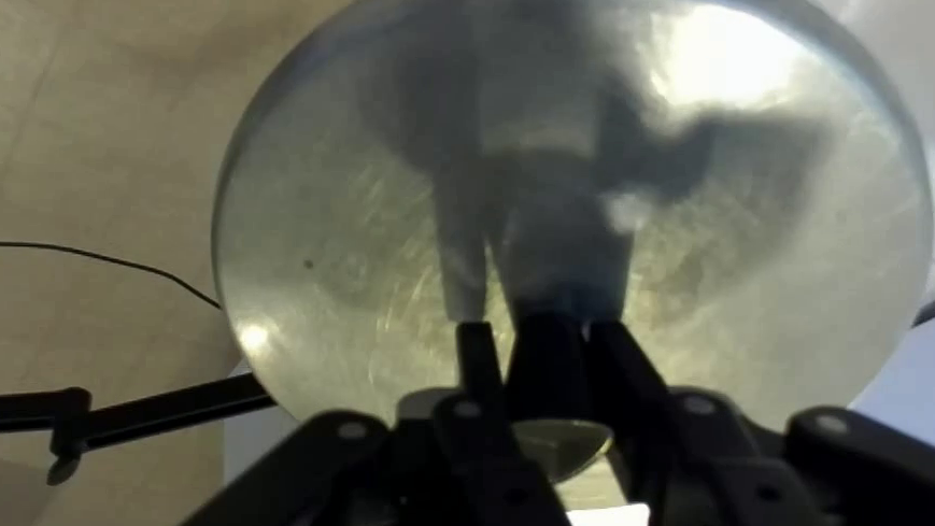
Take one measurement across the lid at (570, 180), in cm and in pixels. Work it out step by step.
True size ≈ 13.5 cm
Endpoints: (220, 173), (930, 189)
Size in the image = √((930 − 220)² + (189 − 173)²) = 710 px
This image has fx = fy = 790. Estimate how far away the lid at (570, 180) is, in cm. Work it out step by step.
Distance from the camera = focal length × true size ÷ size in the image = 790 × 13.5 ÷ 710 = 15.0 cm
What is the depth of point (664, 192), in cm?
14.8
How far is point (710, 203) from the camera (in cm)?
14.9
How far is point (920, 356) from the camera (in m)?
0.809
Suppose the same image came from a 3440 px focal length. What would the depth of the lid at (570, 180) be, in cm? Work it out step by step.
Distance from the camera = focal length × true size ÷ size in the image = 3440 × 13.5 ÷ 710 = 65.4 cm
